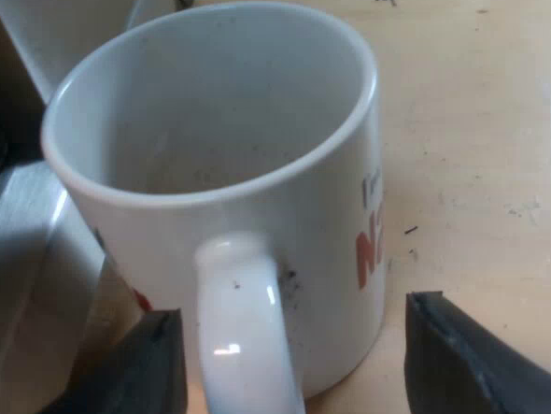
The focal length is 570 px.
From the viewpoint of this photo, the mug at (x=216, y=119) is 18 cm away.
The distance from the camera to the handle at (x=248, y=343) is 11 cm.
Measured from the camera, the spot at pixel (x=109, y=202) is 12 cm away.
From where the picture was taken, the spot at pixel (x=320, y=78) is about 16 cm away.
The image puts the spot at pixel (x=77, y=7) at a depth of 22 cm.
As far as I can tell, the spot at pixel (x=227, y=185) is 20 cm from the camera.
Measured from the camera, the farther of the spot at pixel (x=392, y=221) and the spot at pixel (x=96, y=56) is the spot at pixel (x=392, y=221).
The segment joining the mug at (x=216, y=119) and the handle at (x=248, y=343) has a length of 9 cm.
